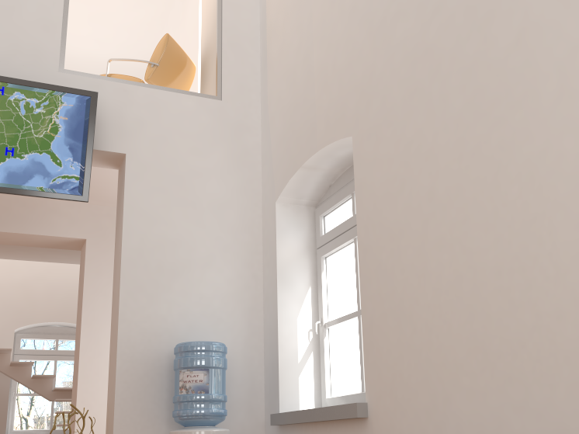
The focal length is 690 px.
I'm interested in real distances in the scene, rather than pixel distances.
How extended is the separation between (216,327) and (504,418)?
114 inches

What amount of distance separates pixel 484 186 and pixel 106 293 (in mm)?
5348

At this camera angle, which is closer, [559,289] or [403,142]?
[559,289]

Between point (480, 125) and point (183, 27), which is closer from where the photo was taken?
point (480, 125)

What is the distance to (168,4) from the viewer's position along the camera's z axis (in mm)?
5992

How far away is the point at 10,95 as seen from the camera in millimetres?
4958

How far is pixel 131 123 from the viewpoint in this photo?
5.50m

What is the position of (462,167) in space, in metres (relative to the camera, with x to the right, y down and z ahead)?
(0.81, -0.23, 3.19)

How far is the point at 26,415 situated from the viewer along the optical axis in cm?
1227

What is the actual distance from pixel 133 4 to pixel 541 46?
3997 millimetres

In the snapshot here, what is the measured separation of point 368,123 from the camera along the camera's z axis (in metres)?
4.12

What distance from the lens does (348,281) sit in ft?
18.0

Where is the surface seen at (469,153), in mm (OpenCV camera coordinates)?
(827, -292, 3157)

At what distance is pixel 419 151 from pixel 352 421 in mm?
1588

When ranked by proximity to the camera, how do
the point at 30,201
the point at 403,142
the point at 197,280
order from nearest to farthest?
the point at 403,142, the point at 197,280, the point at 30,201

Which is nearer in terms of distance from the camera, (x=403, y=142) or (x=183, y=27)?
(x=403, y=142)

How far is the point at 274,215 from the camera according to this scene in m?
5.44

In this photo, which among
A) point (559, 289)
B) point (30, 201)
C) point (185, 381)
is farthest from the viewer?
point (30, 201)

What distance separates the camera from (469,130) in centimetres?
317

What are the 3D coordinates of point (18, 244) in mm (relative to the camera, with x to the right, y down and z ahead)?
(-2990, 303, 7683)

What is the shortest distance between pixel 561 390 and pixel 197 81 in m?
4.23

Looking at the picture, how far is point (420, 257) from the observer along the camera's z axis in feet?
11.3

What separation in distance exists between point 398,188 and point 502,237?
92cm
